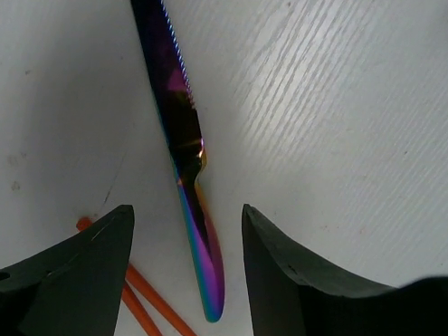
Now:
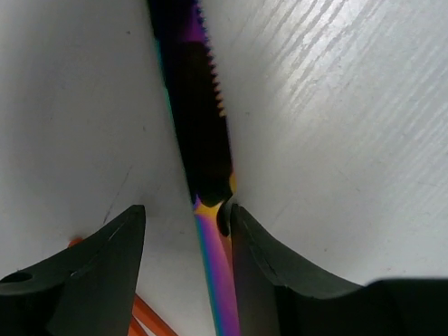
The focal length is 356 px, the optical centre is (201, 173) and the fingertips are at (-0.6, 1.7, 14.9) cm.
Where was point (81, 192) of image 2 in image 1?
[88, 178]
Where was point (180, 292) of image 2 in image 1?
[168, 258]
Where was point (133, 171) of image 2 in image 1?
[128, 158]
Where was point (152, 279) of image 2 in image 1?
[143, 247]
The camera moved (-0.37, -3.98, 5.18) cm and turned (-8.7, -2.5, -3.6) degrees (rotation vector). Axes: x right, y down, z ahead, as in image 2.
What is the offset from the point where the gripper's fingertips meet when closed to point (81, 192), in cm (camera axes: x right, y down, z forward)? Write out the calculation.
Match in image 1: (88, 178)
Lens distortion: small
Without the rotation = (88, 178) rotated by (8.7, 2.5, 3.6) degrees = (105, 117)
Parallax in y = 117 − 192 = -75 px
Pixels from centre = 117 − 173 = -56 px
Depth = (focal length × move down − pixels from centre × move ahead) ÷ parallax = (356 × (-3.98) − (-56) × 5.18) ÷ (-75) = (-1416.88 − (-290.08)) ÷ (-75) = -1126.8 ÷ (-75) = 15.0 cm
Right of the camera = (x − centre x) × depth ÷ focal length = (81 − 201) × 15.0 ÷ 356 = -5.1 cm
Down from the camera = (y − centre y) × depth ÷ focal length = (192 − 173) × 15.0 ÷ 356 = 0.8 cm
From the fingertips = (right, down, depth) − fingertips = (-5.1, 0.8, 15.0) − (-0.6, 1.7, 14.9) = (-4.5, -0.9, 0.1) cm
If I closed now, would that point be between the fingertips? maybe
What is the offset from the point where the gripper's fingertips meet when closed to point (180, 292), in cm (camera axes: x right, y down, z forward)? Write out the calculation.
Match in image 1: (168, 258)
Lens distortion: small
Without the rotation = (168, 258) rotated by (8.7, 2.5, 3.6) degrees = (181, 201)
Parallax in y = 201 − 292 = -91 px
Pixels from centre = 201 − 173 = 28 px
Depth = (focal length × move down − pixels from centre × move ahead) ÷ parallax = (356 × (-3.98) − 28 × 5.18) ÷ (-91) = (-1416.88 − 145.04) ÷ (-91) = -1561.92 ÷ (-91) = 17.2 cm
Right of the camera = (x − centre x) × depth ÷ focal length = (180 − 201) × 17.2 ÷ 356 = -1.0 cm
Down from the camera = (y − centre y) × depth ÷ focal length = (292 − 173) × 17.2 ÷ 356 = 5.7 cm
From the fingertips = (right, down, depth) − fingertips = (-1.0, 5.7, 17.2) − (-0.6, 1.7, 14.9) = (-0.4, 4.0, 2.3) cm
If I closed now, would that point be between the fingertips? no
